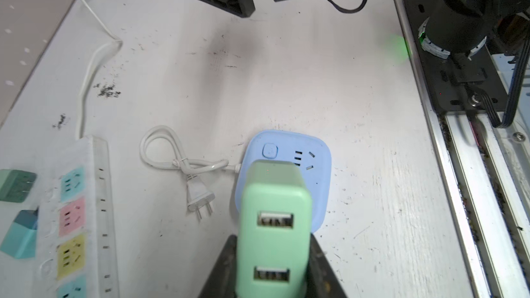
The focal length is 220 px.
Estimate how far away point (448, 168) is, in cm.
23.1
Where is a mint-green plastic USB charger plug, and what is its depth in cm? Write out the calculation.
Location: (276, 199)
Edges: (239, 230), (309, 236)
Size in pixels = √((309 - 239)² + (236 - 230)²) = 70 px
Physical size ≈ 2.4 cm
Depth = focal length × physical size / size in pixels = 220 × 2.4 / 70 = 7.5 cm
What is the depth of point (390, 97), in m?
0.276
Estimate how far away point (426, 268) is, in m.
0.202
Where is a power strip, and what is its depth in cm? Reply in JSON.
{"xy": [75, 275], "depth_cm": 23.4}
